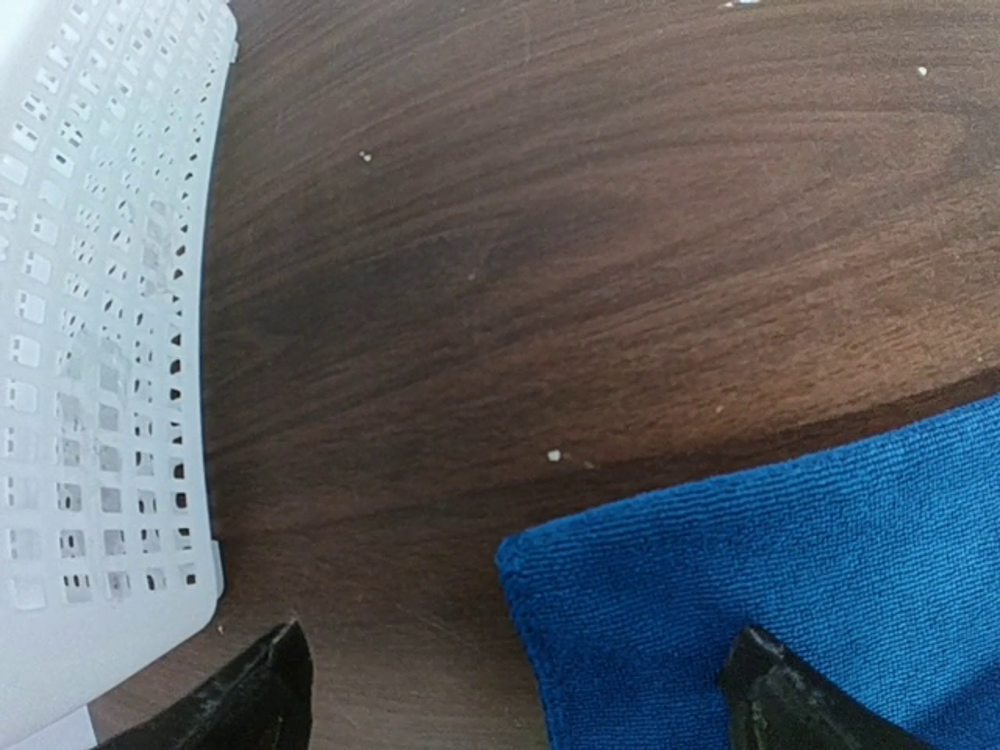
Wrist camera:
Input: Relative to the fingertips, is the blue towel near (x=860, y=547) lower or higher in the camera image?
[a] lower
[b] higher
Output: [b] higher
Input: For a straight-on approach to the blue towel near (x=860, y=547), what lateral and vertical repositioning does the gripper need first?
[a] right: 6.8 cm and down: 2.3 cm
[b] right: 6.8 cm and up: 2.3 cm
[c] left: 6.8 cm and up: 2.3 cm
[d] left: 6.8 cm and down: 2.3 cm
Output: [b] right: 6.8 cm and up: 2.3 cm
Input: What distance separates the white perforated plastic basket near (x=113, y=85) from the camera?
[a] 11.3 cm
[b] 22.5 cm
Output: [a] 11.3 cm
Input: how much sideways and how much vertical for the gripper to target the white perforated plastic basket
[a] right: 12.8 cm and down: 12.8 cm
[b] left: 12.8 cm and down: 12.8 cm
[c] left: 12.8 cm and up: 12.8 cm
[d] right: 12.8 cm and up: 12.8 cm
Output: [c] left: 12.8 cm and up: 12.8 cm
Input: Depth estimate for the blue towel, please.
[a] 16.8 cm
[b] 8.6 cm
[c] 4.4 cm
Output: [b] 8.6 cm
